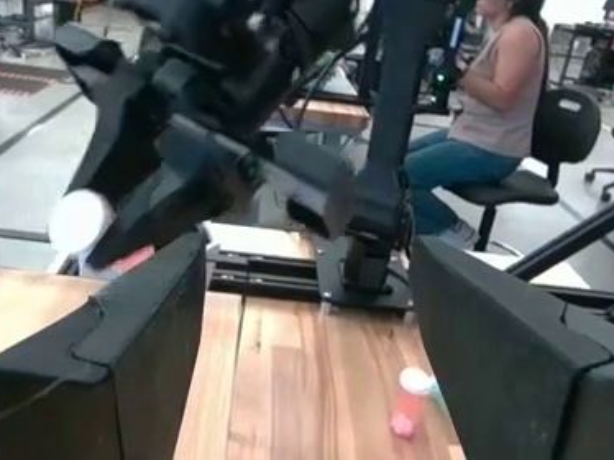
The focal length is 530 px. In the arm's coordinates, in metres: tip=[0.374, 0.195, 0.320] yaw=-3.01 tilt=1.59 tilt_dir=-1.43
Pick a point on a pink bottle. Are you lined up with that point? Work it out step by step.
Pink bottle: at (417, 383)
Where the gripper would land if lowered vertically: below the picture
Offset right in the picture: about 0.145 m
Offset up in the picture: about 0.290 m
Picture right, in the arm's axes = (cos(yaw), sin(yaw)) = (cos(-3.01), sin(-3.01)) = (-0.991, -0.131)
Picture up, in the arm's axes = (-sin(yaw), cos(yaw)) = (0.131, -0.991)
Move = offset right * picture right + offset up * picture up = 0.145 * (-0.991, -0.131) + 0.290 * (0.131, -0.991) = (-0.106, -0.306) m
Goal = tip + move = (0.374, 0.195) + (-0.106, -0.306) = (0.268, -0.111) m
Distance to move = sqrt((-0.106)^2 + (-0.306)^2) = 0.324 m
Lined up (within 0.02 m)? 0.324 >= 0.02, so no
